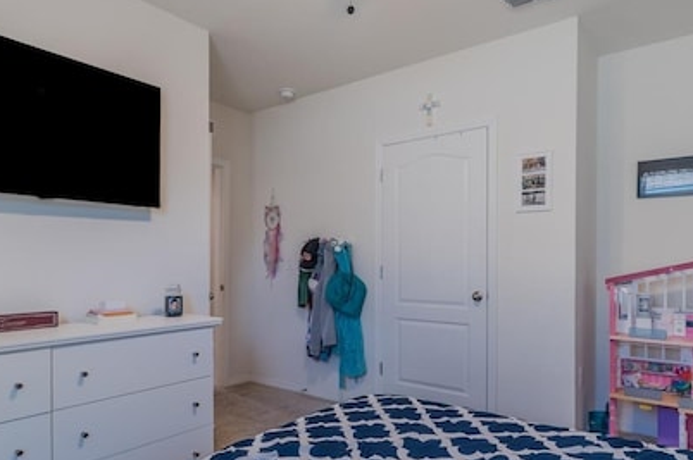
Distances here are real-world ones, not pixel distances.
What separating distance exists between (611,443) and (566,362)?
56.0 inches

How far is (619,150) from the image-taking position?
11.2 ft

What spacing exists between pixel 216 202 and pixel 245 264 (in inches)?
25.9

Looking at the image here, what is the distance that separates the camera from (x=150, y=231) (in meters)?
2.78

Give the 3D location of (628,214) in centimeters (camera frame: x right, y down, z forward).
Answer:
(193, -9, 335)

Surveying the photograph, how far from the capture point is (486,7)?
9.49 ft

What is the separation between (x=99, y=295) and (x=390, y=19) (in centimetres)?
232

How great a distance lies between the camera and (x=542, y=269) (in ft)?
9.97

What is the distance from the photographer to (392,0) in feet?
9.17

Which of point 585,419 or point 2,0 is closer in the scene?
point 2,0

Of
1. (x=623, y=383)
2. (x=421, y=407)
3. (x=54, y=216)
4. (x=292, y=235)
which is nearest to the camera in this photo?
(x=421, y=407)

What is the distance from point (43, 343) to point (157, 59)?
1.78 meters

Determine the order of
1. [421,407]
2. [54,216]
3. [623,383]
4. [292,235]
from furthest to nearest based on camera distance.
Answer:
[292,235], [623,383], [54,216], [421,407]

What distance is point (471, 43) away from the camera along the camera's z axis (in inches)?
132

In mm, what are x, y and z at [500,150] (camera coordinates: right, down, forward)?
(1023, -514, 3256)

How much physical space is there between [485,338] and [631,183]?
146 cm

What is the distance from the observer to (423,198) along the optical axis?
141 inches

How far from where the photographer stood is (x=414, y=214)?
363 centimetres

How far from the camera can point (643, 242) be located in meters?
3.29

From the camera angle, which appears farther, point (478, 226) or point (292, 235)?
point (292, 235)

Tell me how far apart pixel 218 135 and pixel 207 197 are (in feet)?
5.03

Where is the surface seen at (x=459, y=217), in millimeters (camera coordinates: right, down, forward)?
(798, -73, 3426)

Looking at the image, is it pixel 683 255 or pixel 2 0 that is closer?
pixel 2 0
